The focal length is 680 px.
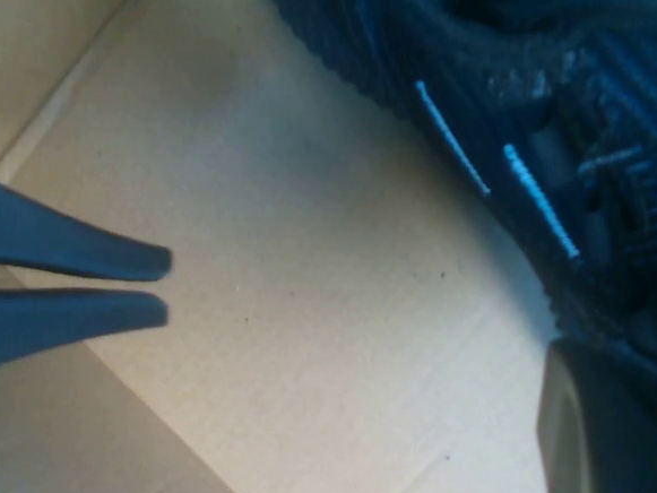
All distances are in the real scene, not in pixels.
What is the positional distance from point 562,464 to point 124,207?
15.8 cm

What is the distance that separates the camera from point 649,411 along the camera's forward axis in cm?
9.0

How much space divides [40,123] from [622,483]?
20.5 cm

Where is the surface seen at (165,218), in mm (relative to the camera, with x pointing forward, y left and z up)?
(215, 51, 9)

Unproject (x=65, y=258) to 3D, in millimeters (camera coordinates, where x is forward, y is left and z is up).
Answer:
(116, 44, -2)

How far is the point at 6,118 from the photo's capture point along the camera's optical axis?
20.9cm

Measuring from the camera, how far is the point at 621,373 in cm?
10.0

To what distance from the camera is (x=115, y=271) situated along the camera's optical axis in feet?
0.41

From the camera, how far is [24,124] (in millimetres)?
219

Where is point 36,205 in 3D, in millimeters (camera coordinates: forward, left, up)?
(112, 48, 7)

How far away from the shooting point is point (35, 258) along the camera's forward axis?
0.364ft

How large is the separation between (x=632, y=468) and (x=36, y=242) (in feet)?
0.30

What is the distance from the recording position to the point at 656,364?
0.10 meters

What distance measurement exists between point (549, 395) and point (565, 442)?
1.4 cm

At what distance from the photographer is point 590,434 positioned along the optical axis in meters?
0.09

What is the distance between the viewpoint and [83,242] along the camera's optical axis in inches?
4.69

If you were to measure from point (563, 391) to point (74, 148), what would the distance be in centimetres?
17.4
